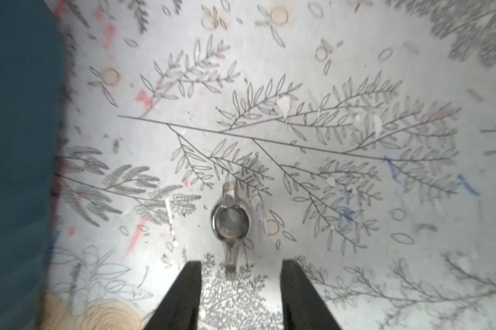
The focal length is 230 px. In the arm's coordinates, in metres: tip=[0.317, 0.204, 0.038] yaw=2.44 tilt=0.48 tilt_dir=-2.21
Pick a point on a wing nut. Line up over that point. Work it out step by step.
Wing nut: pixel (229, 222)
Going straight down, the gripper lands at: (243, 254)
Error right in the picture ≈ -0.007 m
Error up in the picture ≈ 0.015 m
Picture right, in the arm's axes = (cos(yaw), sin(yaw)) = (cos(2.44), sin(2.44)) = (-0.764, 0.645)
Picture up, in the arm's axes = (-sin(yaw), cos(yaw)) = (-0.645, -0.764)
Move = error right · picture right + error up · picture up = -0.007 · (-0.764, 0.645) + 0.015 · (-0.645, -0.764) = (-0.004, -0.016) m
Target = tip + move = (0.317, 0.204) + (-0.004, -0.016) = (0.313, 0.188) m
Length of the move = √((-0.004)² + (-0.016)²) = 0.016 m
Already lined up (within 0.02 m)? 0.016 < 0.02, so yes
